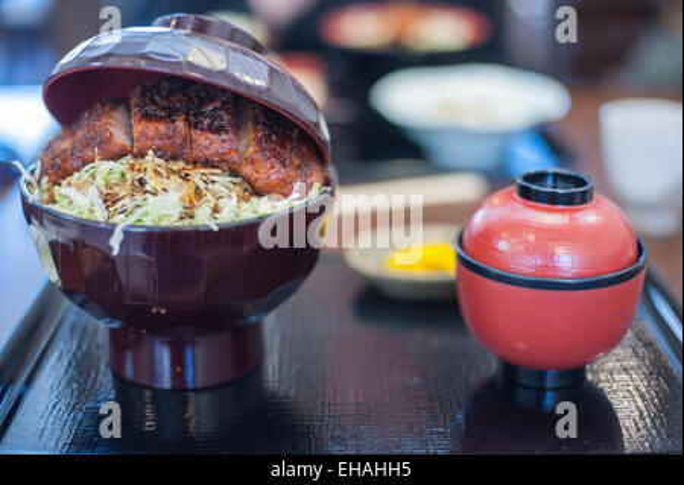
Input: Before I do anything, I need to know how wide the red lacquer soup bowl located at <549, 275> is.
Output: About 10.5 cm.
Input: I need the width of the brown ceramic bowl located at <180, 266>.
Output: About 14.0 cm.
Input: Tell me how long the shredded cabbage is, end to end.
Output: About 13.1 cm.
